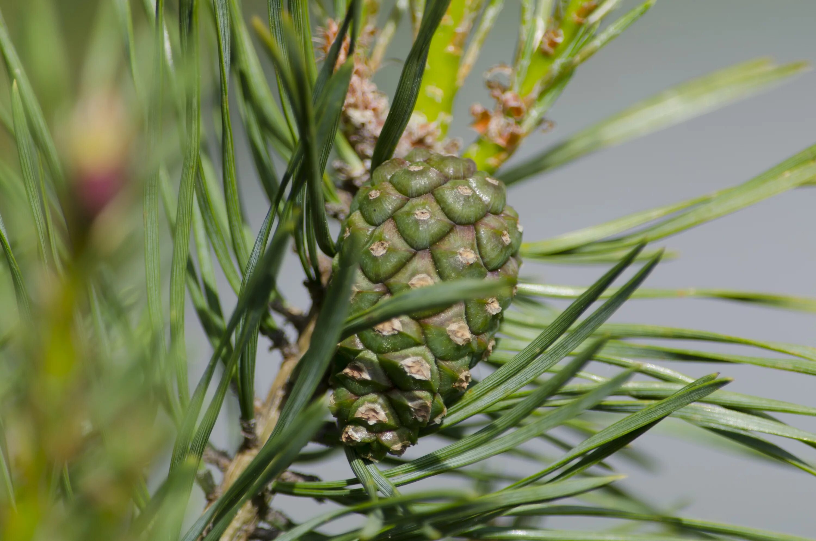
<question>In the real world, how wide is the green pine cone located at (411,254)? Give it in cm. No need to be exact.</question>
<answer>I'd estimate 2 cm.</answer>
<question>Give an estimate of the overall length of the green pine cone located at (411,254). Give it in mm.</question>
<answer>close to 40 mm</answer>
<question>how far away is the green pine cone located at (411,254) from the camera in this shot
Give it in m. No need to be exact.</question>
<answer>The camera is 0.10 m from the green pine cone located at (411,254).</answer>
